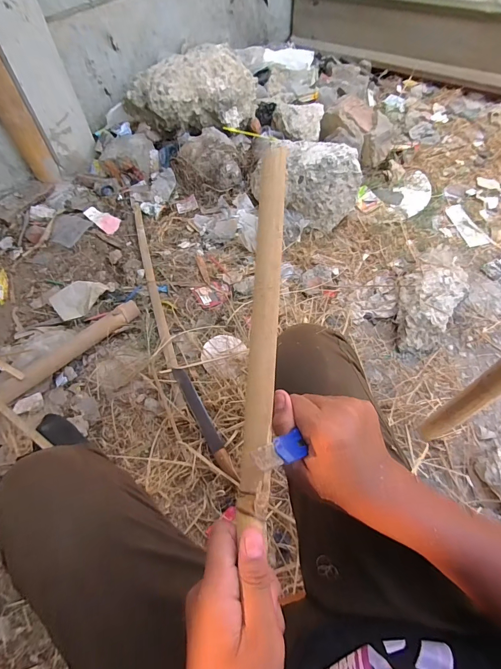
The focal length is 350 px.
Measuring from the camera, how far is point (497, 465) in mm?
701

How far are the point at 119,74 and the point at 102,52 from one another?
0.297ft

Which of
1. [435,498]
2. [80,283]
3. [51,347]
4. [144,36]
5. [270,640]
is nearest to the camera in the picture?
[270,640]

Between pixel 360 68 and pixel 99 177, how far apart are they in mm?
1290

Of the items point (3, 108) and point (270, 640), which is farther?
point (3, 108)

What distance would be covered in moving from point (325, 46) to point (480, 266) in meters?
1.42

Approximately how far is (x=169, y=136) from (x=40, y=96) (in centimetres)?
40.9

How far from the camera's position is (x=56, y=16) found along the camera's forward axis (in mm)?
1069

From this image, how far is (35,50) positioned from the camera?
1042 millimetres

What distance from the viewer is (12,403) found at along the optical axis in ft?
2.75

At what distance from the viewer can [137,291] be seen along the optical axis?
1.00 metres

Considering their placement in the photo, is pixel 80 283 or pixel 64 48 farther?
pixel 64 48

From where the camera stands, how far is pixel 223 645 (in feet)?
0.71

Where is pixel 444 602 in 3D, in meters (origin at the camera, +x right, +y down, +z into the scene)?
(0.177, 0.244, 0.317)

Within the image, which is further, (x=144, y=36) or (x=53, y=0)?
(x=144, y=36)

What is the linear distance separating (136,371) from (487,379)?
73.6cm

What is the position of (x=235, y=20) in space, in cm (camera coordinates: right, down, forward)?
(-6.6, -138.2, 152.6)

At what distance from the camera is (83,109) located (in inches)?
50.32

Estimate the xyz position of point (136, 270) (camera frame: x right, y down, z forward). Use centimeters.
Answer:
(-34.5, -19.5, 105.7)

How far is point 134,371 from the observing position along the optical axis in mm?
870

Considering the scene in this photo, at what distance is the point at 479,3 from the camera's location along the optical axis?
1282 millimetres

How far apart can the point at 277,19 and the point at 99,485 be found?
2.18 metres

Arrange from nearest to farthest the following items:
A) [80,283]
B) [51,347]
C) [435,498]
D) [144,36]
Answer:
[435,498]
[51,347]
[80,283]
[144,36]
